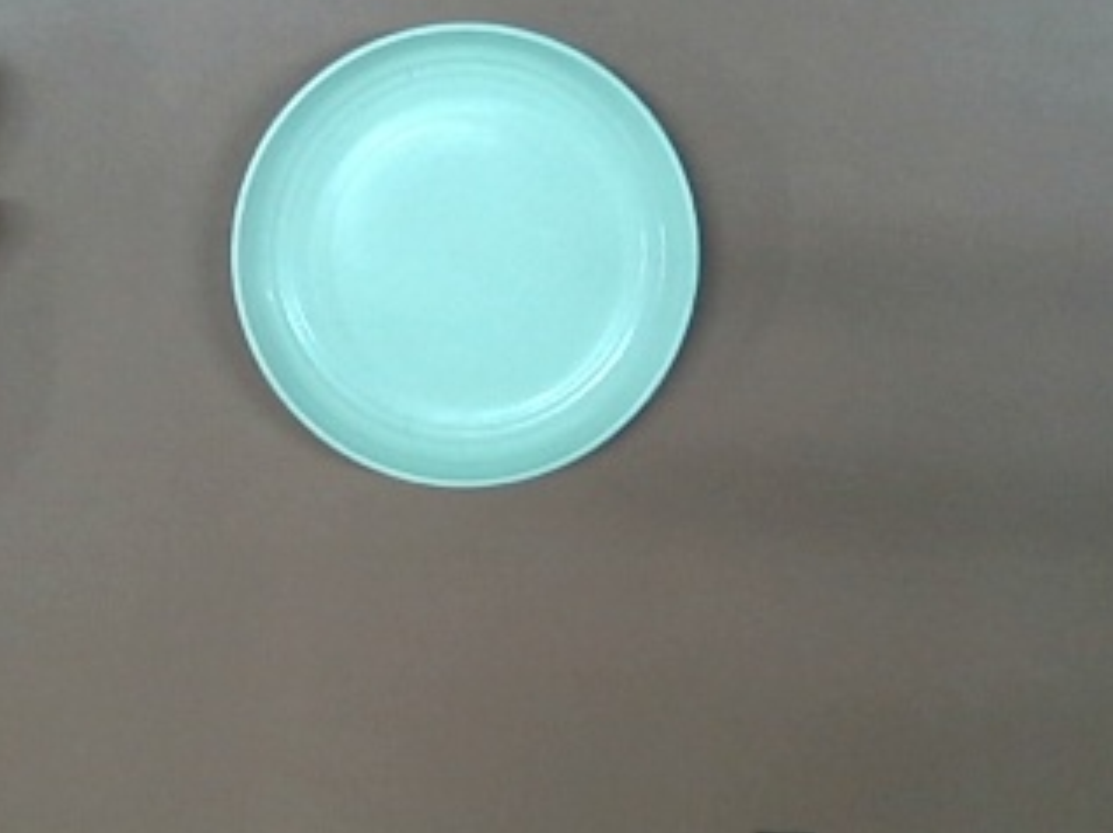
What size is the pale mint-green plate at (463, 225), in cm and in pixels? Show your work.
True size ≈ 19.9 cm
Opposite edges: (232, 255), (698, 255)
Size in the image = 698 − 232 = 466 px
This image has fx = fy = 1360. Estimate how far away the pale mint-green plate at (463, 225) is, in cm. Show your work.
Depth = focal length × true size / size in the image = 1360 × 19.9 / 466 = 58.1 cm
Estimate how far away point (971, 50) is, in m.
0.575
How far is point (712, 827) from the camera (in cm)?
66.7
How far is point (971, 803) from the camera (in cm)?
66.0
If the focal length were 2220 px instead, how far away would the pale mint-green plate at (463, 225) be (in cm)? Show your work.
Depth = focal length × true size / size in the image = 2220 × 19.9 / 466 = 94.8 cm
